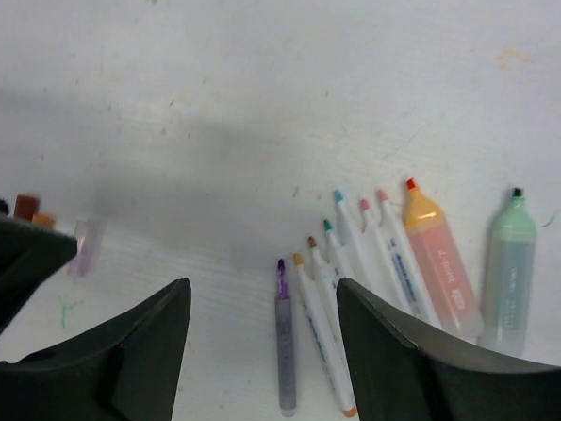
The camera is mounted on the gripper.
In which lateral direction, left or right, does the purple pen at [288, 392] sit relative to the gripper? right
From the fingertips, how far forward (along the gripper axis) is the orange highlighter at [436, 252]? roughly 4.8 cm
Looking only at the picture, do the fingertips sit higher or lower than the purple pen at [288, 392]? higher
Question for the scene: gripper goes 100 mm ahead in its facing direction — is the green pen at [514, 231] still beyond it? no
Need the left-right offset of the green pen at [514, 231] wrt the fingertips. right 14.7 cm
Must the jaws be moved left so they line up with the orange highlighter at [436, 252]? no
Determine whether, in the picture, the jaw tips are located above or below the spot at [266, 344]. above
